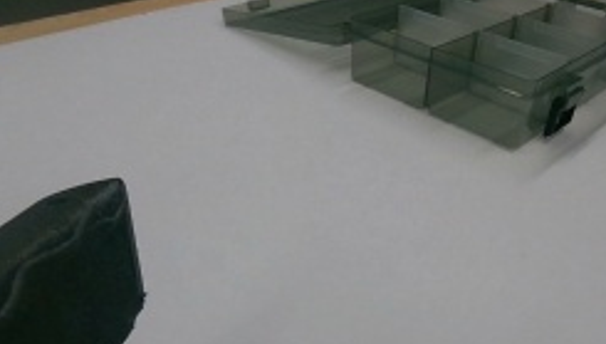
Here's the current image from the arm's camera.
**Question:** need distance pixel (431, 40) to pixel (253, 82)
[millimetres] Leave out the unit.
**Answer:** 120

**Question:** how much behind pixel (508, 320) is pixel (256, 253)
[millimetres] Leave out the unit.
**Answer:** 34

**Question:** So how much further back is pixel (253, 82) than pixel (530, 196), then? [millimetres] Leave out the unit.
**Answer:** 110

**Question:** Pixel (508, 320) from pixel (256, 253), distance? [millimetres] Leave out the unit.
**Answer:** 103

